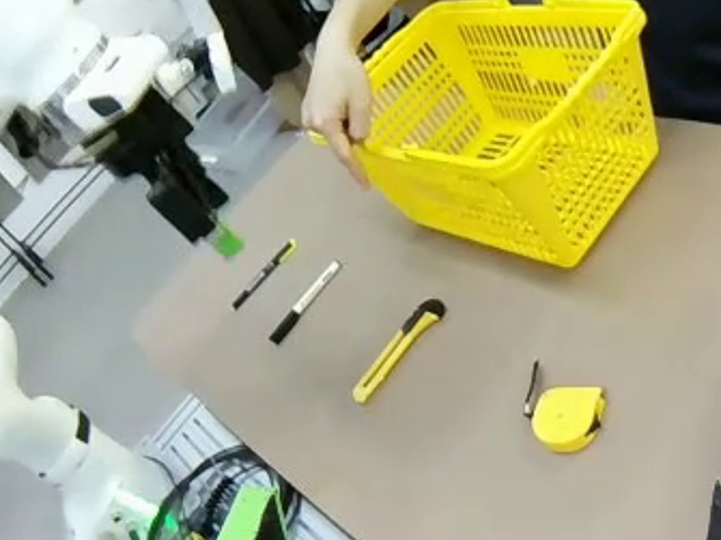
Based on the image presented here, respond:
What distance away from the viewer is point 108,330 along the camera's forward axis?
350.8 centimetres

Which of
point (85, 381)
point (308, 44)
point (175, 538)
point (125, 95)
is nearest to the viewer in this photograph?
point (125, 95)

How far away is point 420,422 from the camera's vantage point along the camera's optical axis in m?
0.778

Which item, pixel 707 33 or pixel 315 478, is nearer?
pixel 315 478

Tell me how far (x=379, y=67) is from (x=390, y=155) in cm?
20.7

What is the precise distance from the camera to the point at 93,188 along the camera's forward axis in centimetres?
483.2

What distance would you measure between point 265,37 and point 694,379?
7.326 feet

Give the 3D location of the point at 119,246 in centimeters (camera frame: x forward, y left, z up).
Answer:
(409.4, 131.0, 12.2)

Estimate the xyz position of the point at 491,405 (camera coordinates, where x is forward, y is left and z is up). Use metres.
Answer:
(0.738, -0.125, -0.132)

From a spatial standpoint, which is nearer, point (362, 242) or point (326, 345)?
point (326, 345)

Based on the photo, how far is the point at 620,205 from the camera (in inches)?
31.70

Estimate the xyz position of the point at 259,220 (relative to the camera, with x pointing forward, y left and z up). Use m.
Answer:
(1.252, 0.164, 0.079)

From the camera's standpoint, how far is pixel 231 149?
3886 millimetres

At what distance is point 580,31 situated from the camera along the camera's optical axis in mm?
795

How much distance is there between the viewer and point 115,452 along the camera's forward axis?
112.2 centimetres

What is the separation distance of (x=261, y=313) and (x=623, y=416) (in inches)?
22.30

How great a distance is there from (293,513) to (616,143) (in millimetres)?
611

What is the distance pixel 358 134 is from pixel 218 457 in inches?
22.12

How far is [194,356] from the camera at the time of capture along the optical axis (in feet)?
3.610

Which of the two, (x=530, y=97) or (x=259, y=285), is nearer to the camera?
(x=530, y=97)

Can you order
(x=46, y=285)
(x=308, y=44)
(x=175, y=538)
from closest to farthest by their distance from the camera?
(x=175, y=538) < (x=308, y=44) < (x=46, y=285)

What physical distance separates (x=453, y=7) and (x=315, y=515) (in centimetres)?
66.9

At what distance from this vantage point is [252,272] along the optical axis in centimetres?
115.7
